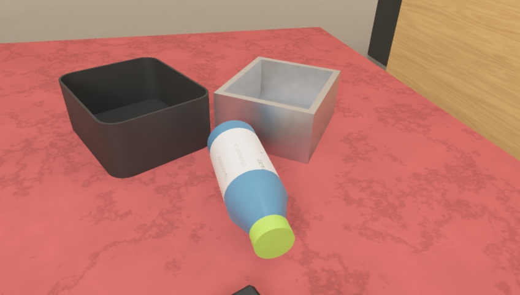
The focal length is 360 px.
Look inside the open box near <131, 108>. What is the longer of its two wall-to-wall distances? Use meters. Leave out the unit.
0.138
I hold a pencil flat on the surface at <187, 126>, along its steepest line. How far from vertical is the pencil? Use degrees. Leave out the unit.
0
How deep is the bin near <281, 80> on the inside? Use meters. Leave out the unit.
0.051
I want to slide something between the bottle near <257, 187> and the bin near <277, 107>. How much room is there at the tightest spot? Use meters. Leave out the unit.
0.014
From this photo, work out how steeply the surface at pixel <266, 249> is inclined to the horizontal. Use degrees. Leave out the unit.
90
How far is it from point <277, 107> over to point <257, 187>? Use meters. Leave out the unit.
0.112
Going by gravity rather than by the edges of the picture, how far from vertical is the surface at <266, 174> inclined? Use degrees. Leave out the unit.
71
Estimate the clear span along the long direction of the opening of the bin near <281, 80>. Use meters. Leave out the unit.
0.107
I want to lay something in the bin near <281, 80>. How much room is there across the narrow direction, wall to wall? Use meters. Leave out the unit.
0.093
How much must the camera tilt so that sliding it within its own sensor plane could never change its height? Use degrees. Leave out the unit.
56
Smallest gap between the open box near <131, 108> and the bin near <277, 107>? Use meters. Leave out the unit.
0.005
